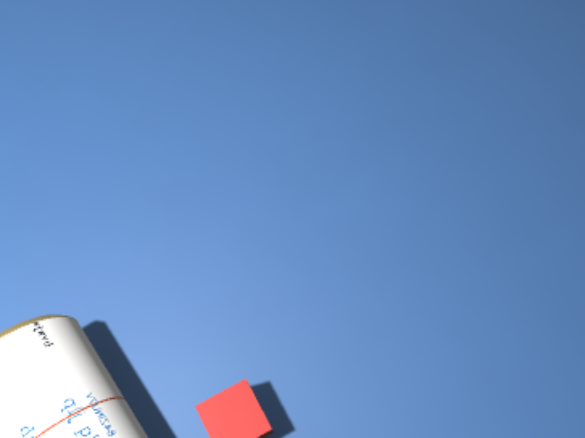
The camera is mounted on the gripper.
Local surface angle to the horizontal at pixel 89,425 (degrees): 30
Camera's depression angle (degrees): 67
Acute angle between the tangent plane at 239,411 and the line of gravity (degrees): 90
